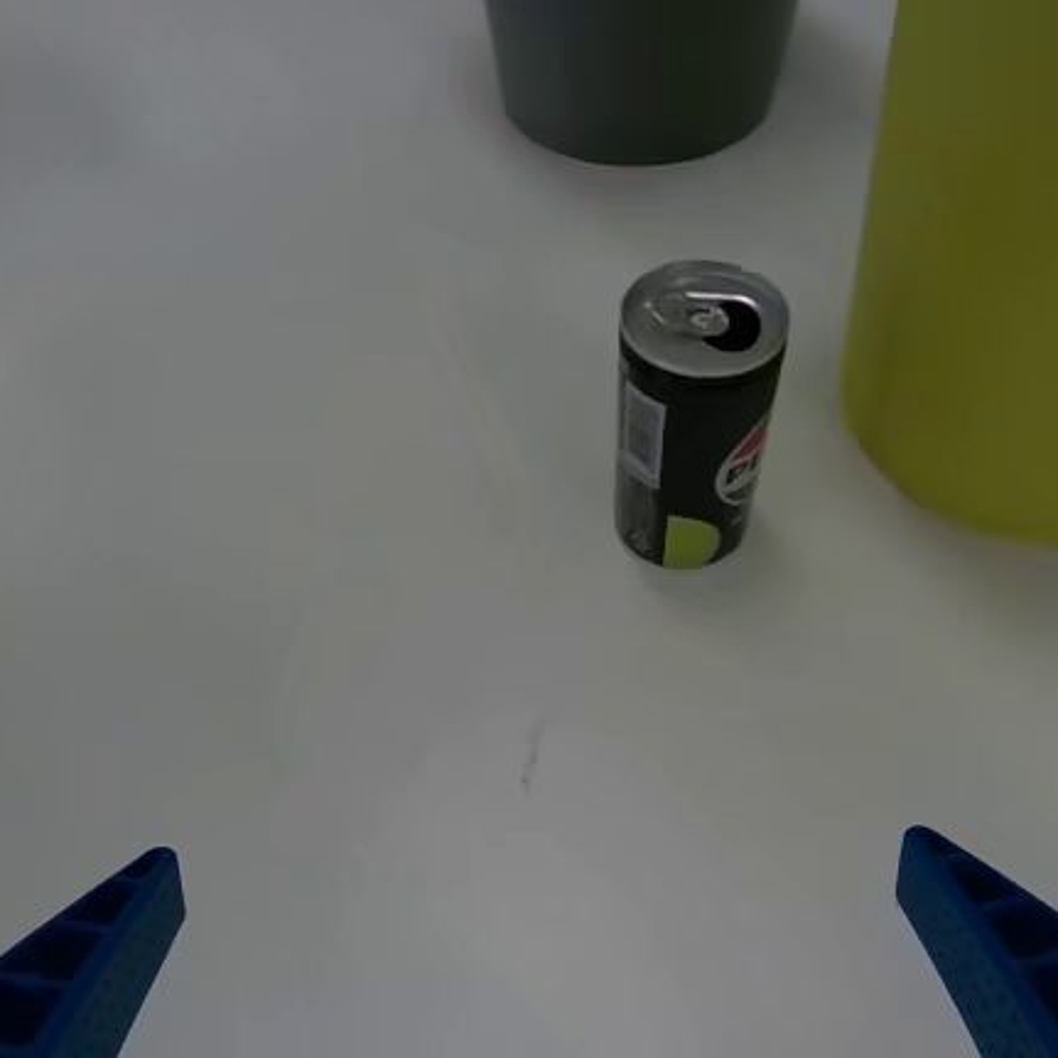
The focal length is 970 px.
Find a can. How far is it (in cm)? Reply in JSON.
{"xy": [698, 366], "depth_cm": 28.5}
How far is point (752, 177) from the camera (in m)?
0.499
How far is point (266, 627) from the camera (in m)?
0.350
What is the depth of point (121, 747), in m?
0.322
